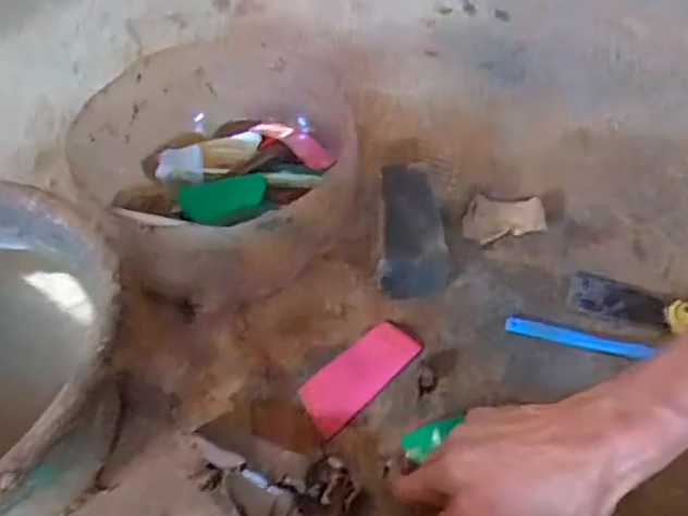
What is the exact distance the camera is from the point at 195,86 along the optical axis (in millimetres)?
632

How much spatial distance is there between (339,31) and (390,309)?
0.409 m

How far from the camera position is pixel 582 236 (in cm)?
58.9

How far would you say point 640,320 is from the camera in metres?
0.529

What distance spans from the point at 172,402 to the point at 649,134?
55.8cm

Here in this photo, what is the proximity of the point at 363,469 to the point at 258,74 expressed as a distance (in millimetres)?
389

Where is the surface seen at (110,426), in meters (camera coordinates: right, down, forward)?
(-0.175, 0.126, 0.463)

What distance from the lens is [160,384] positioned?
1.678 ft

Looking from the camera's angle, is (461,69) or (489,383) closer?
(489,383)

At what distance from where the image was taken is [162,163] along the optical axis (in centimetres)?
60.2

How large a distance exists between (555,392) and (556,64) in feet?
1.369

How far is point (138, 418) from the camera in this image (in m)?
0.497

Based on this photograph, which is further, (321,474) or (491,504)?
(321,474)

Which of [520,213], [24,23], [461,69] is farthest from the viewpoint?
[24,23]

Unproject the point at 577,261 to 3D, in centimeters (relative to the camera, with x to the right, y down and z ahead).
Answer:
(21.7, 0.4, 57.3)

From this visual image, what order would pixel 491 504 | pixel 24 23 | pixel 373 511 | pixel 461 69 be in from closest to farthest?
pixel 491 504, pixel 373 511, pixel 461 69, pixel 24 23

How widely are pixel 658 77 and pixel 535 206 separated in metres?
0.268

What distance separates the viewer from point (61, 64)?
0.822m

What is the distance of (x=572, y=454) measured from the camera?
344 mm

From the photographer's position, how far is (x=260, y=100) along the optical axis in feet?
2.111

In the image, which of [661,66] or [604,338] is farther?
[661,66]

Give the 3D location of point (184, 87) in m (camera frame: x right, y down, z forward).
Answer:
(-0.163, -0.174, 0.632)

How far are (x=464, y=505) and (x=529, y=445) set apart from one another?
52 millimetres
